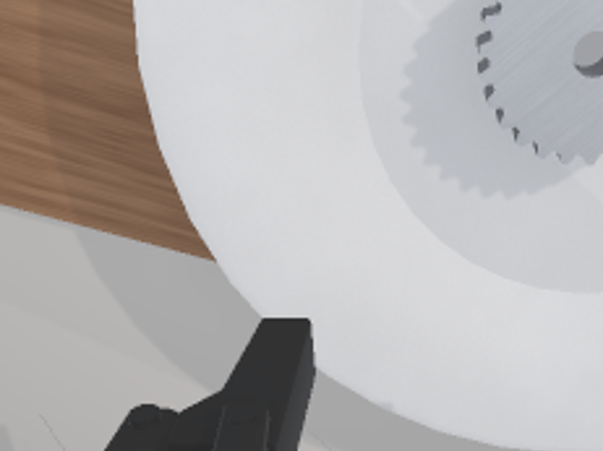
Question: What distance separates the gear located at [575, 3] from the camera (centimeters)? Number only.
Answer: 15.2

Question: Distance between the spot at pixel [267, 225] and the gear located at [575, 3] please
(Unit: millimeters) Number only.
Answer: 91

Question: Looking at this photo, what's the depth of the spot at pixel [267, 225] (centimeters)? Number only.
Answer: 18.8

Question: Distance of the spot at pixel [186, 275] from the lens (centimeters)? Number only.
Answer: 22.1

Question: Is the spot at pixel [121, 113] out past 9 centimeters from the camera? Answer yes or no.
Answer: Yes.

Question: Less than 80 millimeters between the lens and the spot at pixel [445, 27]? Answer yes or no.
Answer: No.

